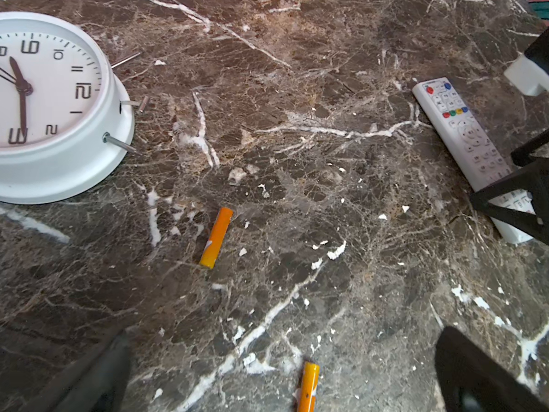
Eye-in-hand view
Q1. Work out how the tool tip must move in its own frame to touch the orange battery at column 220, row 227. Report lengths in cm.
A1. left 4.2, down 5.3, forward 12.6

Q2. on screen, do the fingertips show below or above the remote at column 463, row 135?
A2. Below.

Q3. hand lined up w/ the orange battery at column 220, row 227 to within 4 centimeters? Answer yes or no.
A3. No.

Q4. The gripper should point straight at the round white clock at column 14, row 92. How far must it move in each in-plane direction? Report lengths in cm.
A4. left 16.2, up 4.0

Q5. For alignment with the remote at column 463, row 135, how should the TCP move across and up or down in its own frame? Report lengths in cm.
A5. right 20.0, down 3.3

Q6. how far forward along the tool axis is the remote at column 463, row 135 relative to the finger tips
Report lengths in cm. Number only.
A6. 24.8

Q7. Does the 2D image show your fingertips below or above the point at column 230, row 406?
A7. Above.

